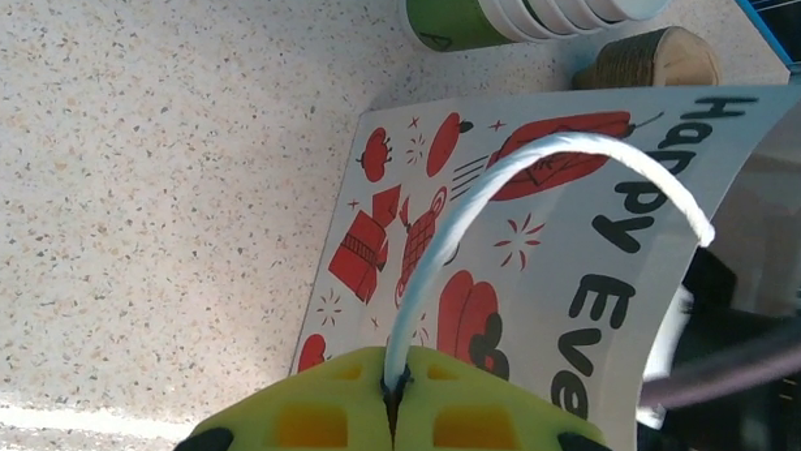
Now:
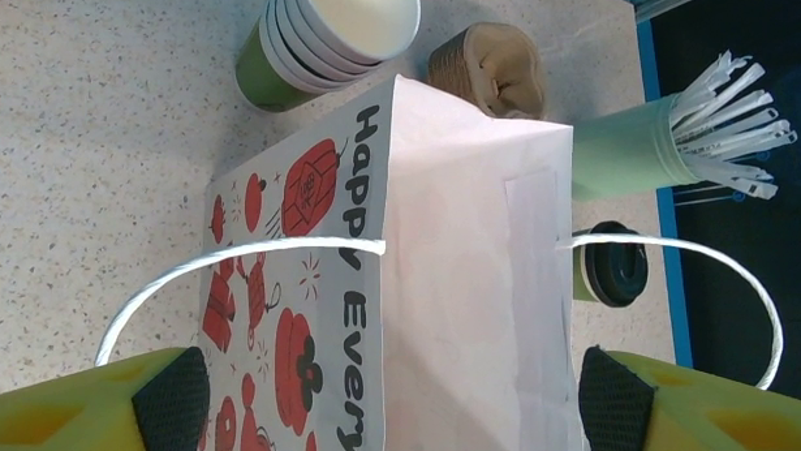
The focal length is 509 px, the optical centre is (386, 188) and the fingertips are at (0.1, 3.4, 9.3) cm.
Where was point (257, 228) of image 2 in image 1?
[440, 173]
